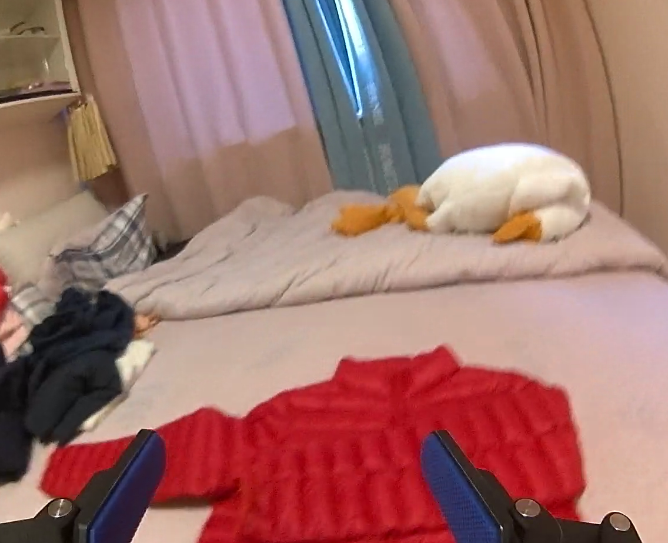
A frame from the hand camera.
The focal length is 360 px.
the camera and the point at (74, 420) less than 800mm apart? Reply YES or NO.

YES

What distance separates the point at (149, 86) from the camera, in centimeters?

Roughly 138.4cm

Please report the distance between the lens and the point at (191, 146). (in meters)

Roughly 1.510m

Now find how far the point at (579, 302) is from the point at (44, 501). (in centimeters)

Roughly 107.2cm

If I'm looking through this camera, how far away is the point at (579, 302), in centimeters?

Roughly 61.4cm

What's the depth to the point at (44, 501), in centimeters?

Roughly 37.6cm

